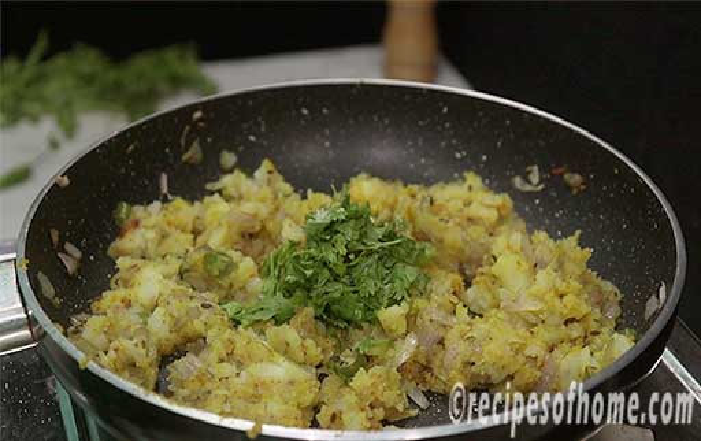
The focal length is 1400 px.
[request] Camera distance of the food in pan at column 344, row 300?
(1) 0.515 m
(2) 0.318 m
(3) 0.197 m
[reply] (1) 0.515 m
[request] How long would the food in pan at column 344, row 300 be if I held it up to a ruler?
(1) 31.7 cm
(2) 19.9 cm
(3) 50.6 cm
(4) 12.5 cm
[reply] (2) 19.9 cm
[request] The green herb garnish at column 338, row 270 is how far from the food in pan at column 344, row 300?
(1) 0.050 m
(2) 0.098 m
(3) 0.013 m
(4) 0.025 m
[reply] (3) 0.013 m
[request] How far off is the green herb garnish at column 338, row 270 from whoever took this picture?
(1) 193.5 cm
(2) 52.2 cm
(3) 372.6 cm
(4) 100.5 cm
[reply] (2) 52.2 cm
